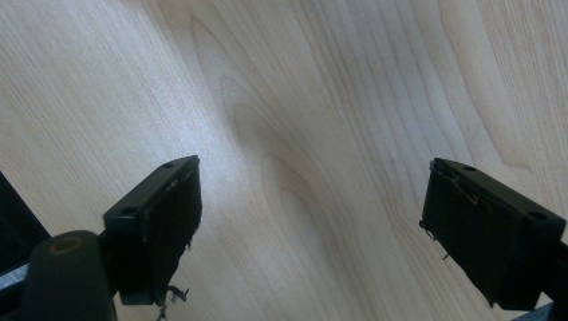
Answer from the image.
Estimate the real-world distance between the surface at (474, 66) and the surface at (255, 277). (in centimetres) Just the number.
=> 16.7
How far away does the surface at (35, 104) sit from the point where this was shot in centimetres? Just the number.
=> 14.4
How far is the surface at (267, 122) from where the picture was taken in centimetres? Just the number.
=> 15.2
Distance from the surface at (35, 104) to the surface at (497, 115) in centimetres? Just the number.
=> 24.1
